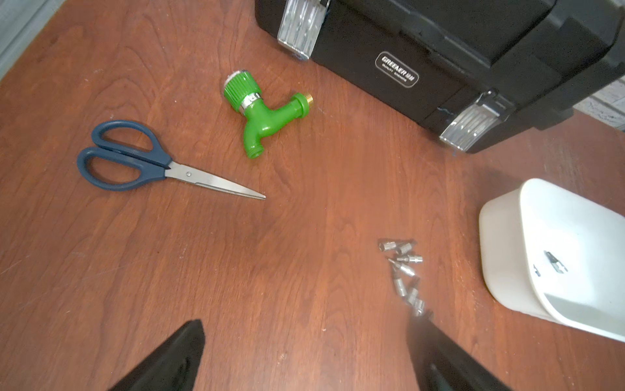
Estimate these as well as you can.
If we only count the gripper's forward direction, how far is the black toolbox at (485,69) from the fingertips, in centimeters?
About 21.5 centimeters, forward only.
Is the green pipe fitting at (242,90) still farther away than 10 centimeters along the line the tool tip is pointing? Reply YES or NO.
YES
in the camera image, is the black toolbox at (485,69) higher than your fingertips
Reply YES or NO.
YES.
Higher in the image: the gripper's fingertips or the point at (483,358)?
The gripper's fingertips are higher in the image.
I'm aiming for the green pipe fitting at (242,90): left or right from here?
I'm going with left.
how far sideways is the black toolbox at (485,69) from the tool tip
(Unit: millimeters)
About 196 millimeters to the right, I think.
